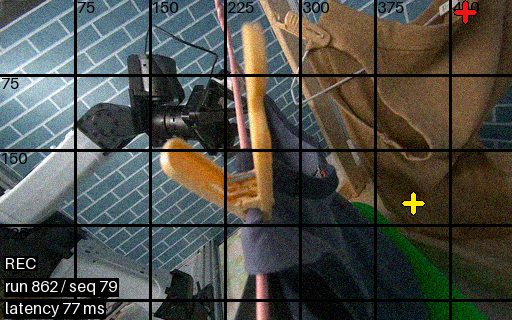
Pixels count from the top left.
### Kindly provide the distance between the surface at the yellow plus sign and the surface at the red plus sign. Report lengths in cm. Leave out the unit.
27

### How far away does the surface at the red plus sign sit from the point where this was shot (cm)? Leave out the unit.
19

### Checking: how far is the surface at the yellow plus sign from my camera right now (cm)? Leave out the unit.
33

